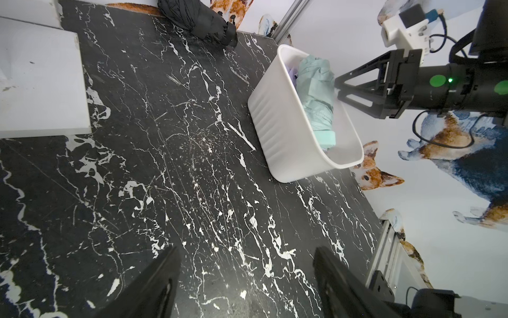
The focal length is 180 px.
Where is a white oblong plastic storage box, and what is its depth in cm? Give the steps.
Pixel: (297, 159)
Opposite edges: (278, 48), (320, 172)
Size in the image = √((320 − 278)² + (172 − 48)²) = 131 px
True size ≈ 21.6 cm
Distance = focal length × true size ÷ size in the image = 180 × 21.6 ÷ 131 = 29.7 cm
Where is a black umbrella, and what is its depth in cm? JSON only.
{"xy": [191, 16], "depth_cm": 36.1}
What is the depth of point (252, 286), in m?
0.271
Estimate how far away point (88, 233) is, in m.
0.197
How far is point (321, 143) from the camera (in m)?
0.311
